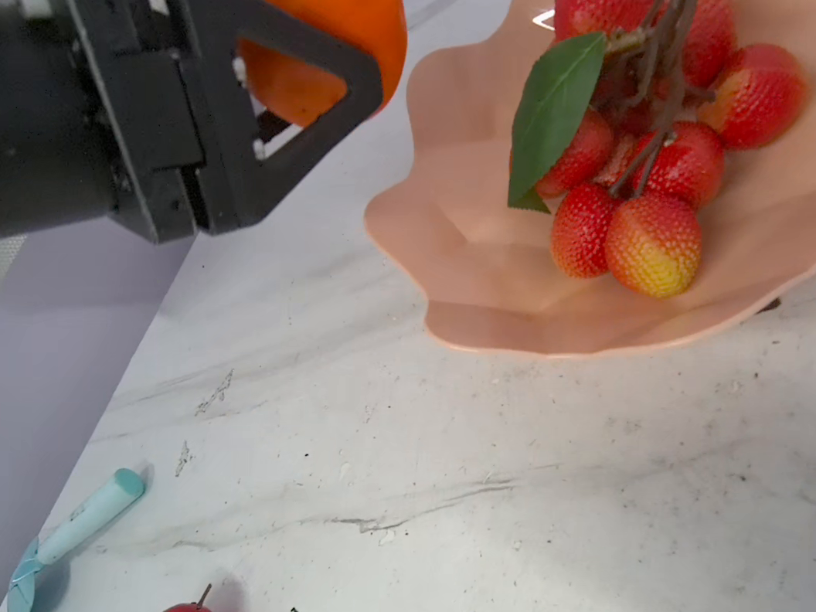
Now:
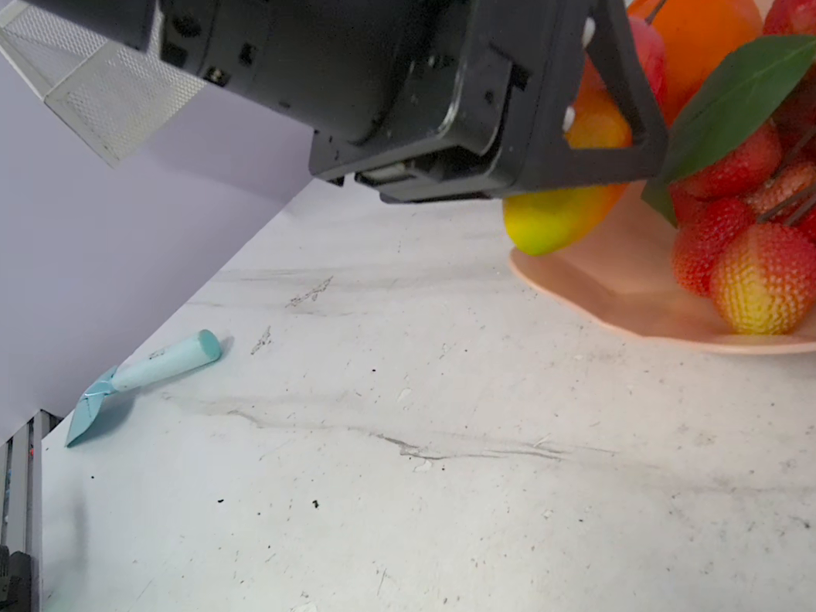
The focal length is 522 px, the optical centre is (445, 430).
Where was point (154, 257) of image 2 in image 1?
[38, 408]
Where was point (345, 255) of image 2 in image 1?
[238, 343]
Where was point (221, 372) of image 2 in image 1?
[151, 505]
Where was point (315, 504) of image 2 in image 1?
[294, 611]
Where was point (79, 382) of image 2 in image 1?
[0, 563]
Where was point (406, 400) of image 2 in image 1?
[347, 476]
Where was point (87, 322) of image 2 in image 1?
out of view
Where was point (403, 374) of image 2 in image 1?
[336, 449]
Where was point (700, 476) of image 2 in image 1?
[639, 462]
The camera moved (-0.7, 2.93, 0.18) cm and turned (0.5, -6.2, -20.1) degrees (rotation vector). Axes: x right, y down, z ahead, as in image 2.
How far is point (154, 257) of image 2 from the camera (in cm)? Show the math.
In image 1: (38, 408)
Lens distortion: small, but non-square pixels can throw off triangulation
Depth by eye ≈ 56.7 cm
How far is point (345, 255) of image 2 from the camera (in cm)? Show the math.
In image 1: (238, 343)
Lens distortion: small, but non-square pixels can throw off triangulation
Depth by eye ≈ 44.1 cm
